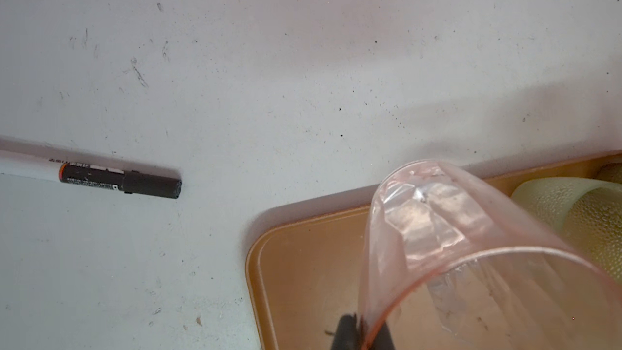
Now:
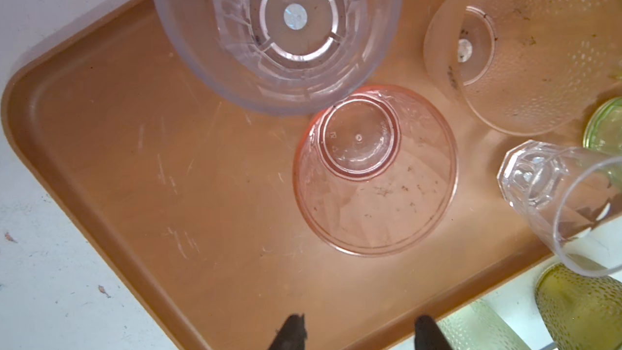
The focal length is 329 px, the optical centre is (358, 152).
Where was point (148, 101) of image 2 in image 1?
[334, 260]
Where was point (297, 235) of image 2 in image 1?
out of view
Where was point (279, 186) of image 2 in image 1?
hidden
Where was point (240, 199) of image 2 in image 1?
hidden
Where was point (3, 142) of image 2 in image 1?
[229, 258]
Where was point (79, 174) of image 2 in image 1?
[269, 293]
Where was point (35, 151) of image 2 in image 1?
[252, 273]
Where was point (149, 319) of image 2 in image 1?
out of view
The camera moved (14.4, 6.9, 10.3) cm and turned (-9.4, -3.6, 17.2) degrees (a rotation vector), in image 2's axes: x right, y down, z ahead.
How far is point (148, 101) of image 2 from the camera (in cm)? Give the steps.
Match in image 1: (334, 260)
Lens distortion: small, but non-square pixels can throw off triangulation
Depth by eye ≈ 19.8 cm
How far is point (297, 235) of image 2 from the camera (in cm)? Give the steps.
Match in image 1: out of view, so can't triangulate
Depth by eye ≈ 22.9 cm
